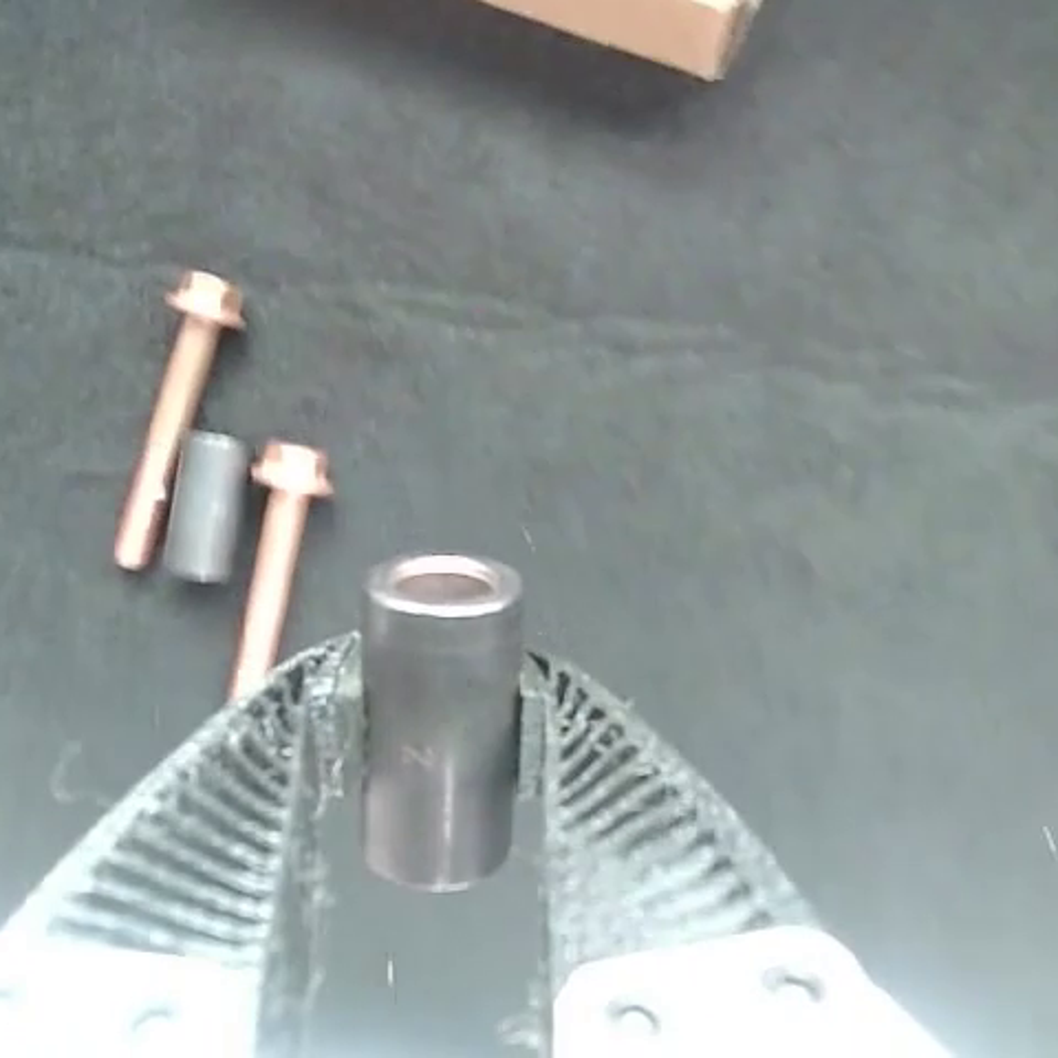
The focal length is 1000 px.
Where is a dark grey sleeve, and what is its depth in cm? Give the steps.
Position in the image: (441, 730)
Edges: (364, 722), (519, 722)
Size in the image = 519 - 364 = 155 px
True size ≈ 1.8 cm
Depth = focal length · true size / size in the image = 1000 · 1.8 / 155 = 11.6 cm
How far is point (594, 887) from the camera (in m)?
0.089
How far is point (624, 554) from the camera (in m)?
0.258
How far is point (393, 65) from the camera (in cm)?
26.7
